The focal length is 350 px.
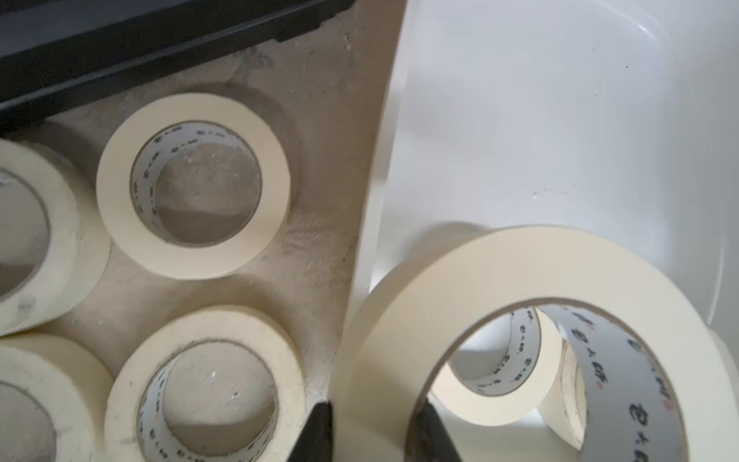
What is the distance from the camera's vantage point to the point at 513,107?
323 mm

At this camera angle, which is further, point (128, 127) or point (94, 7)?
point (128, 127)

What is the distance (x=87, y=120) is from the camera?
0.833 feet

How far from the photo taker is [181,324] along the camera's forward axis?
218 mm

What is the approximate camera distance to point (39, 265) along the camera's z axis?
20.8 cm

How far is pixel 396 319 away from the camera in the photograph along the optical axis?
84 millimetres

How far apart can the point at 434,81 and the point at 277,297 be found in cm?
21.8

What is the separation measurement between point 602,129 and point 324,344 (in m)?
0.33

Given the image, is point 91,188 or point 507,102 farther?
point 507,102

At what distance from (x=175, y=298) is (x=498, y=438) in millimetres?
269

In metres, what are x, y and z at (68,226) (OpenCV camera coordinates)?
(-0.180, -0.003, 0.213)

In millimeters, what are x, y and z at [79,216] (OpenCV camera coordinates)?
(-175, -8, 215)

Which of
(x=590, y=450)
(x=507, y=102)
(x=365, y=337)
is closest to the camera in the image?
(x=365, y=337)

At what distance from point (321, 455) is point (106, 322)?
9.37 inches

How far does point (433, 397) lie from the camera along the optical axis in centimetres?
25.4

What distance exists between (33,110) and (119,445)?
0.20 m

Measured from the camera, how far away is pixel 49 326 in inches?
9.27

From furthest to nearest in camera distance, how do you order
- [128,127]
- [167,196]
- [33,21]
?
1. [167,196]
2. [128,127]
3. [33,21]

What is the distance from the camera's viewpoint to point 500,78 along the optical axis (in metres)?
0.32

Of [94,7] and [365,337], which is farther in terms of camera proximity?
[94,7]

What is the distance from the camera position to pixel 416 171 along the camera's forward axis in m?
0.30

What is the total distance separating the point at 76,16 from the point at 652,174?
47.9 cm

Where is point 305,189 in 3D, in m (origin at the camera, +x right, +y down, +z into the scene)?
(-0.051, -0.031, 0.280)
